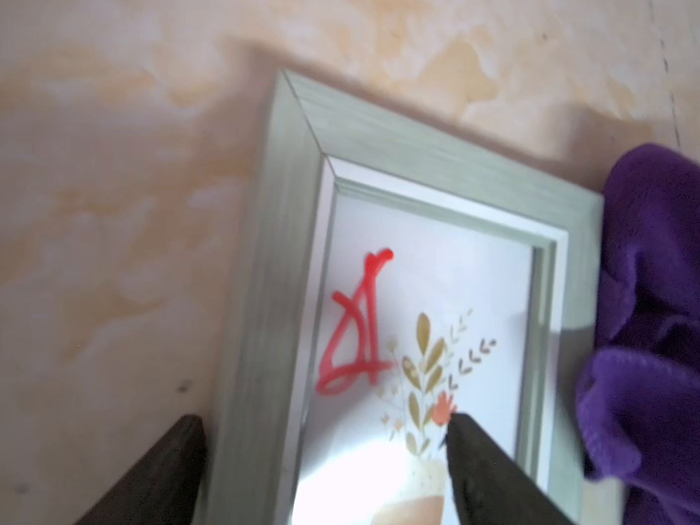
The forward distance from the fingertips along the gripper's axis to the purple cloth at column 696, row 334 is 1.8 in.
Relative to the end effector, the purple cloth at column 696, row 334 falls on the right.
